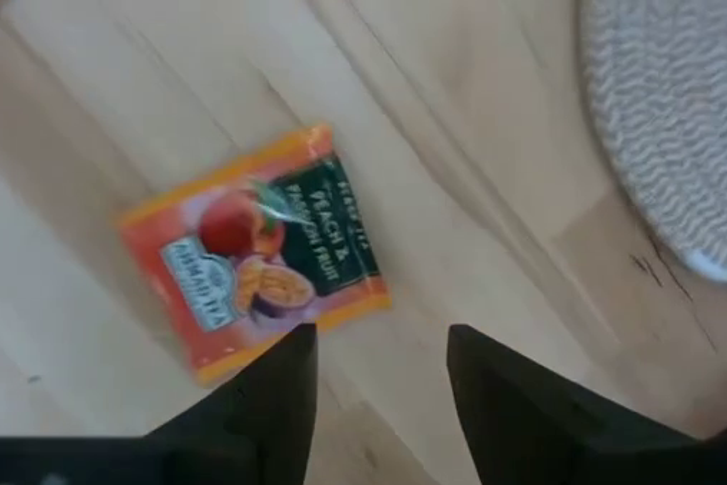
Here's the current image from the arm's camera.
Question: Measure the sideways offset of the orange sachet located at (x=255, y=272) from the jaws. In inches, please.
Answer: left by 1.6 inches

Question: Ignoring left-right and up-down, how far ahead of the fingers along the gripper's axis is the round pale disc located at (x=710, y=130) (inches)?
Answer: 2.5 inches

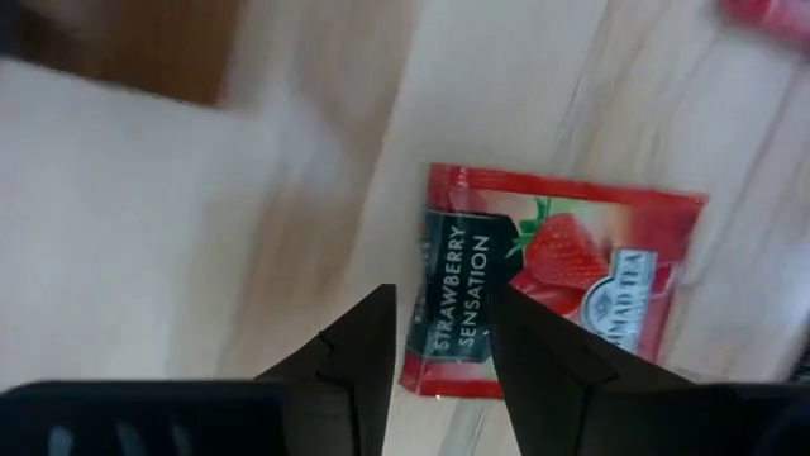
Question: Measure the sideways offset of the red strawberry sachet located at (x=551, y=285) from the jaws. In inches, please.
Answer: right by 1.1 inches

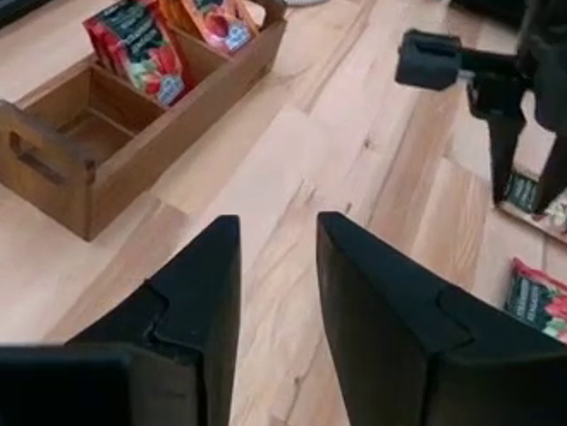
Question: Measure the sideways offset of the brown tray located at (x=74, y=148) from the jaws. In inches, please.
Answer: left by 3.7 inches

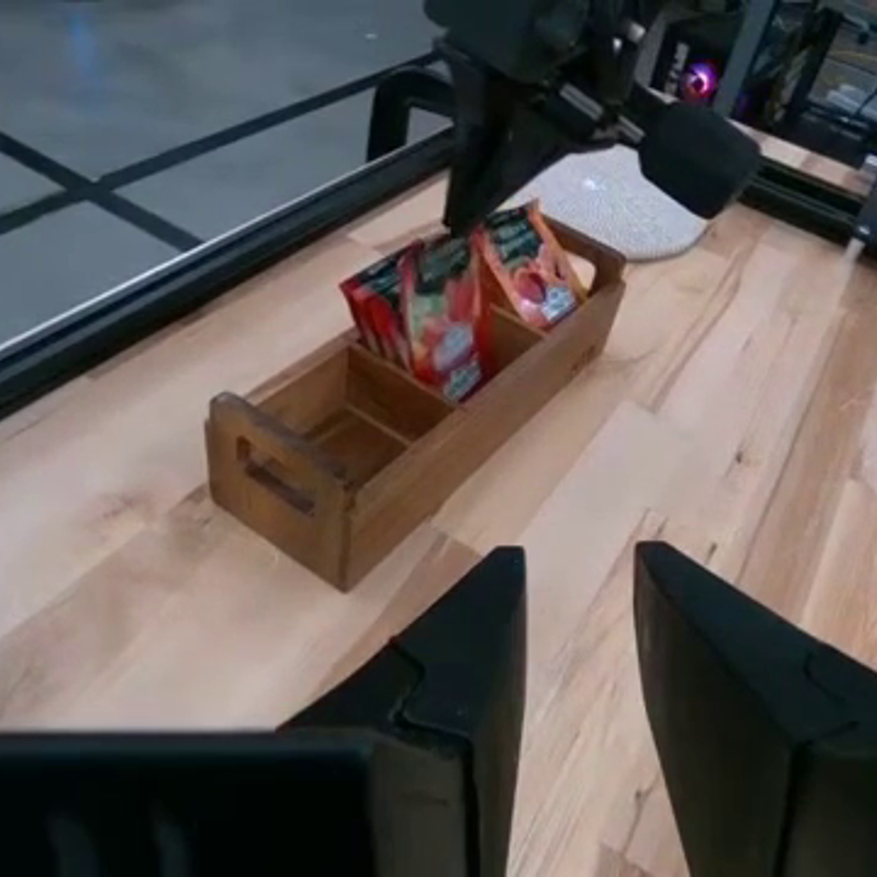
Question: Measure the sideways offset of the brown wooden tray located at (x=327, y=498) from the jaws. In inches, please.
Answer: left by 3.2 inches

